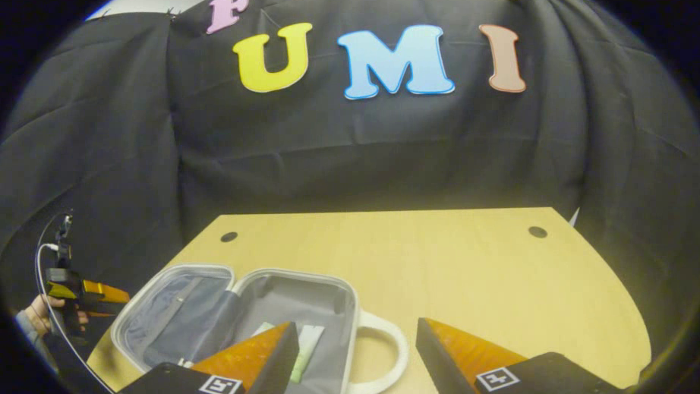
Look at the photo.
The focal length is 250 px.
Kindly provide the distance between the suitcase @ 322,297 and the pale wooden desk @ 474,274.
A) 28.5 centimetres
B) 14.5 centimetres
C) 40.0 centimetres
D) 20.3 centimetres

A)

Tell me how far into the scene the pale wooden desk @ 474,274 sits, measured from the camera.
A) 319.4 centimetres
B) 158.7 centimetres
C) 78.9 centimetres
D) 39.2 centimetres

D)

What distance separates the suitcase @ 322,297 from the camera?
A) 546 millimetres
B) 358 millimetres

B)

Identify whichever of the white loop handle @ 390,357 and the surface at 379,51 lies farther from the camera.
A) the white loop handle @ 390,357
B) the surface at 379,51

B)

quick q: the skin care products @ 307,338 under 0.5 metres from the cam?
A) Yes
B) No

A)

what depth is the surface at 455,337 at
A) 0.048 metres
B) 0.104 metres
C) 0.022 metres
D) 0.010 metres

B)

